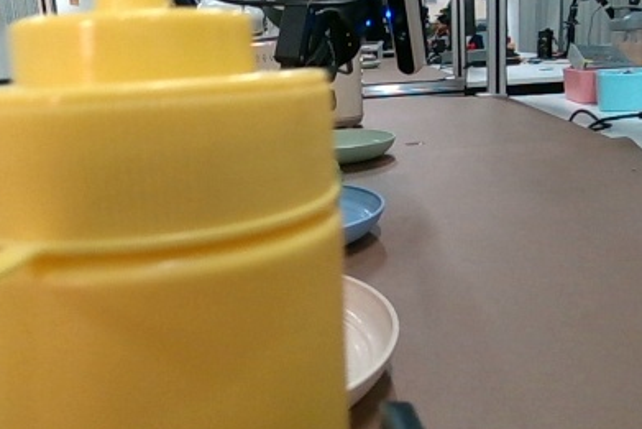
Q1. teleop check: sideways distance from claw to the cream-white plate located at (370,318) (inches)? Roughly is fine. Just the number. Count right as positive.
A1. 3

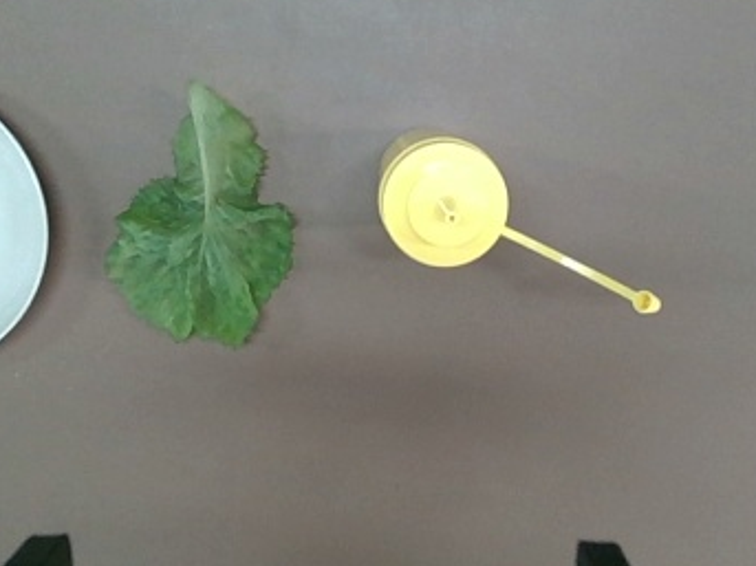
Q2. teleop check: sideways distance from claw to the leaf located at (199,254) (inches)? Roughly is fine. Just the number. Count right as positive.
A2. -4

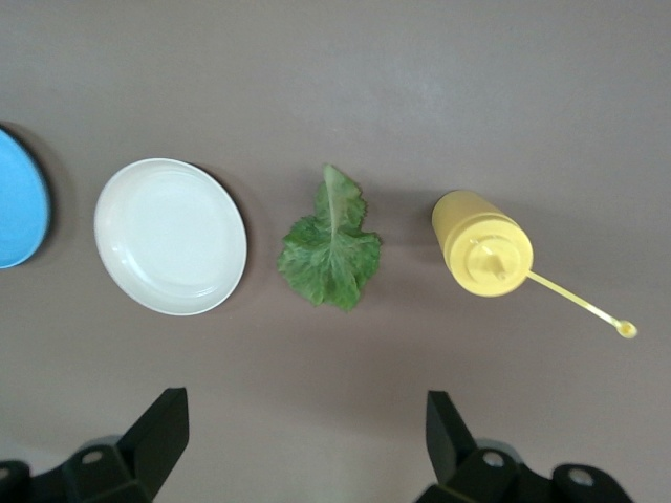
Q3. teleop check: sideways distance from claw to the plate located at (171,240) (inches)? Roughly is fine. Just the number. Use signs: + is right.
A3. -8

